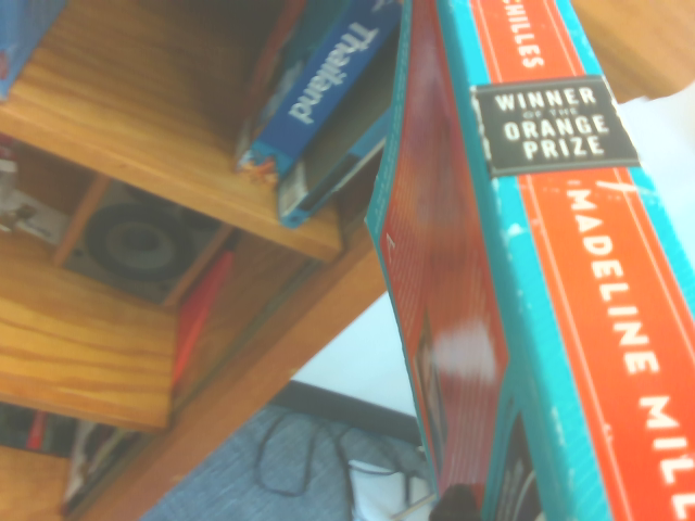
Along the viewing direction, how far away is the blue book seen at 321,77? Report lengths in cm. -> 42.4 cm
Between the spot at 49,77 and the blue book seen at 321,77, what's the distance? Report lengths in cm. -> 17.4 cm
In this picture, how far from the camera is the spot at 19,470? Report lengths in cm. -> 84.9 cm
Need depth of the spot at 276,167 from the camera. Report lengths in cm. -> 47.7 cm
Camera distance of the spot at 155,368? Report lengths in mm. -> 704 mm
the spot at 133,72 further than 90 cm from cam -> no
